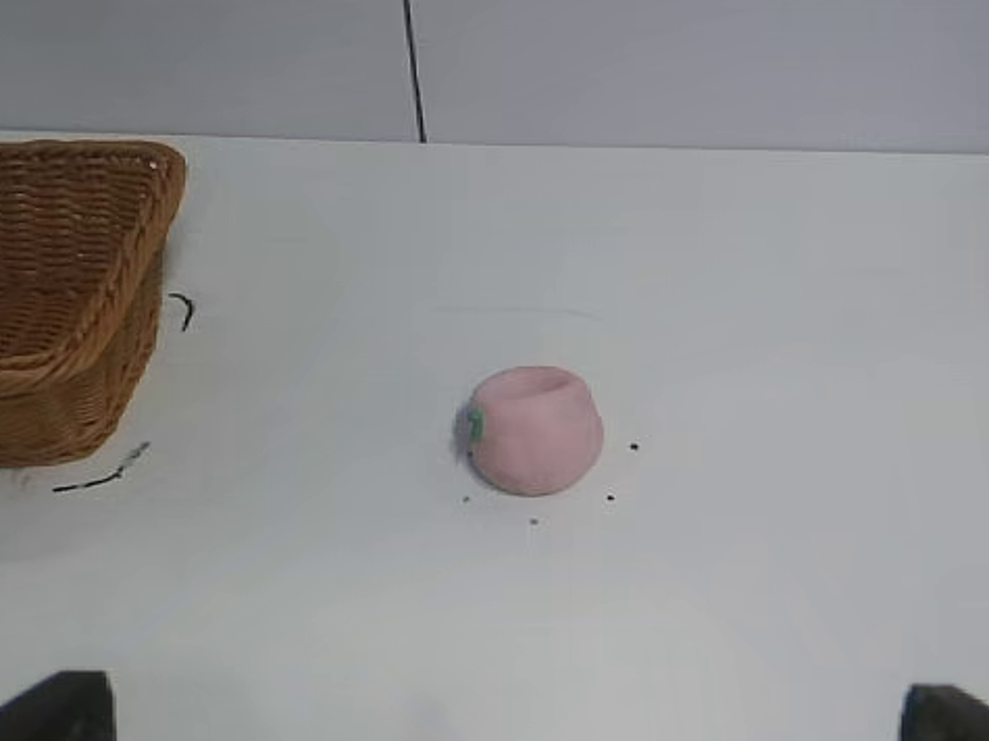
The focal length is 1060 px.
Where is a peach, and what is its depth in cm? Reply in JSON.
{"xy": [534, 431], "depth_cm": 45.7}
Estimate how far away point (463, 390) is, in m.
0.53
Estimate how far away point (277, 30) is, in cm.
66.6
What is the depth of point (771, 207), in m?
0.64
